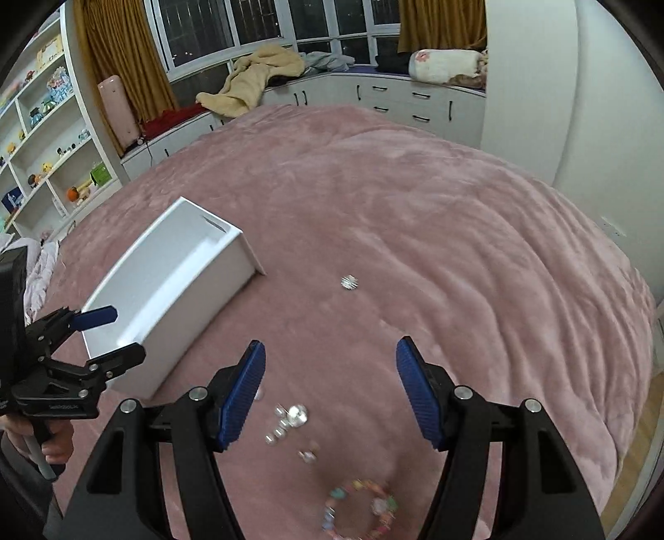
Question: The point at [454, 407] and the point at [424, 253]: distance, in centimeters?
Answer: Approximately 30.8 cm

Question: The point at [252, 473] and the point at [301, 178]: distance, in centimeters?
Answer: Approximately 51.9 cm

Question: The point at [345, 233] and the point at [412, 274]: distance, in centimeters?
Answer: Approximately 13.0 cm

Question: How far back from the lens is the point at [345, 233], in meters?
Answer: Approximately 0.404 m

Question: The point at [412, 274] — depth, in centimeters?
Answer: Approximately 33.3 cm

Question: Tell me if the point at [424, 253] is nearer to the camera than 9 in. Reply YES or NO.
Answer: NO

